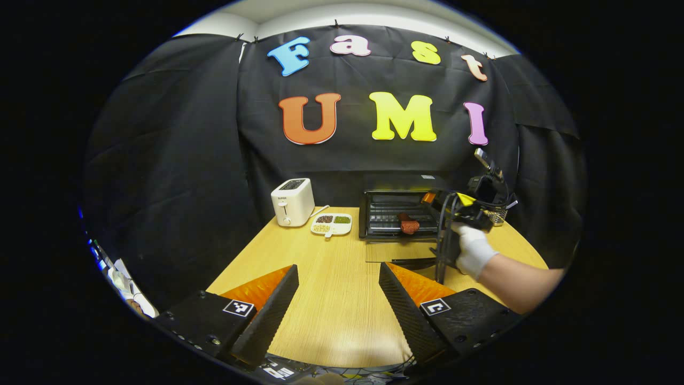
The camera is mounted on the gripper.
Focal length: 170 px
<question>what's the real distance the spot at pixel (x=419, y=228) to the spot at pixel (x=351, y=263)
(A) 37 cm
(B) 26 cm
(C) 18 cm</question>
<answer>B</answer>
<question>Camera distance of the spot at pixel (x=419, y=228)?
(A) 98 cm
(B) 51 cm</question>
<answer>B</answer>
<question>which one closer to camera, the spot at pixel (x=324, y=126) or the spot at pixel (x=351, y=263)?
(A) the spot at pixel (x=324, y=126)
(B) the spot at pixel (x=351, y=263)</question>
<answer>B</answer>
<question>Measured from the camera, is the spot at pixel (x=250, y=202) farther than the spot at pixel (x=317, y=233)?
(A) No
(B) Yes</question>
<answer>B</answer>
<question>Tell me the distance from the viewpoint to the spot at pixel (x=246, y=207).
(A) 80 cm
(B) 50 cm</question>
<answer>A</answer>
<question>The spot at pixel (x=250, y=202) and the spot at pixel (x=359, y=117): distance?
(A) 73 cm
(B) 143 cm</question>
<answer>A</answer>
